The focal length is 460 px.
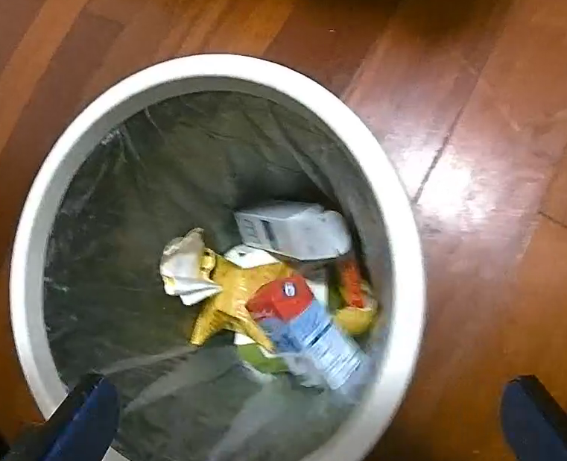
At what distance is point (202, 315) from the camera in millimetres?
396

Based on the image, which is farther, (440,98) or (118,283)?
(440,98)

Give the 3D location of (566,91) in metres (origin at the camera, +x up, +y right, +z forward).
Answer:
(0.159, 0.313, 0.428)

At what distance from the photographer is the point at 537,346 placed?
406 mm

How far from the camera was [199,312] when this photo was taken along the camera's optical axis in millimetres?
409

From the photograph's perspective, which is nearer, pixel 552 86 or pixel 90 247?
pixel 90 247

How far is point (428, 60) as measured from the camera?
0.478m

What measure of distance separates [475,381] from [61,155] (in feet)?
1.373

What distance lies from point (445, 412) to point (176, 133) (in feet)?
1.199

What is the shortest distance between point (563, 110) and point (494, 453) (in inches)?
14.86

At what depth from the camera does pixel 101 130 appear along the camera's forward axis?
264 millimetres

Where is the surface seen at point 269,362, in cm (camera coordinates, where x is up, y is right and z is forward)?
(-12.0, -1.4, 40.8)

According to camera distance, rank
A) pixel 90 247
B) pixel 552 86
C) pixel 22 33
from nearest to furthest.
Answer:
1. pixel 90 247
2. pixel 552 86
3. pixel 22 33

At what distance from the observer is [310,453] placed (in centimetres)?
20.9

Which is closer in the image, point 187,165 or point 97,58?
point 187,165

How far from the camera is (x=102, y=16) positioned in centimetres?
63.3

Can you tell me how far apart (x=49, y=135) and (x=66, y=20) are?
21.2cm

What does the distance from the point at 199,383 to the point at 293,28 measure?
16.51 inches

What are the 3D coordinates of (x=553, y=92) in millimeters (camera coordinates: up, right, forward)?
(156, 297, 432)

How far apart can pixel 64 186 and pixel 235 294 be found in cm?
16.9

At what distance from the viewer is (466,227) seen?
0.444 meters

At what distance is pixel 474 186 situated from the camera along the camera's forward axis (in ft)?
1.465

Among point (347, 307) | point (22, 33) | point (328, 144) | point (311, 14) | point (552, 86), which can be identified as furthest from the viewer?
point (22, 33)
